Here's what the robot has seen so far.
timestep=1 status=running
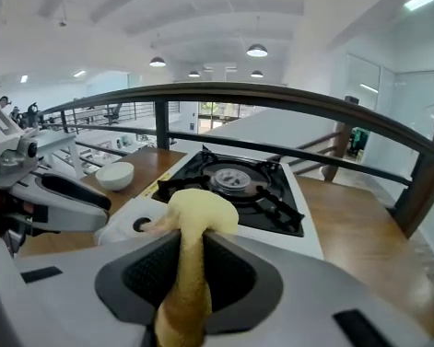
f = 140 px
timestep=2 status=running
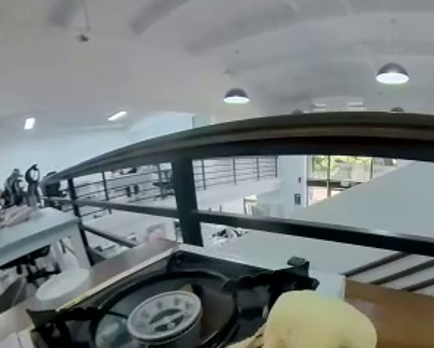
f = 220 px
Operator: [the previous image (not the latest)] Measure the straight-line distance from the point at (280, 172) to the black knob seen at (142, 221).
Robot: roughly 28.6 cm
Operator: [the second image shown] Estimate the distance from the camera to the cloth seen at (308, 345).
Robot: roughly 7.8 cm
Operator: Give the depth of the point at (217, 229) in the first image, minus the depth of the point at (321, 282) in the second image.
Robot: -6.9 cm
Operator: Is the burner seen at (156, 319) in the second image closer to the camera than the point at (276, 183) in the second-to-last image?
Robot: yes
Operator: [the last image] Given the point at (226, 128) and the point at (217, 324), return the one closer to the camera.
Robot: the point at (217, 324)
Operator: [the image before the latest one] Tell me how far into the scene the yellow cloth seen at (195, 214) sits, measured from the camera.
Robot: roughly 11.3 cm
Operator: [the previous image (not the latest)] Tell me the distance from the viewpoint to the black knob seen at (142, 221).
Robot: roughly 15.3 cm
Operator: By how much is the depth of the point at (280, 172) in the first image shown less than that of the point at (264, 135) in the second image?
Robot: 16.1 cm
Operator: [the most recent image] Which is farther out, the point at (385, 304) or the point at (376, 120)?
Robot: the point at (376, 120)
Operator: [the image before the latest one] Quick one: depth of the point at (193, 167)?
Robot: roughly 29.0 cm
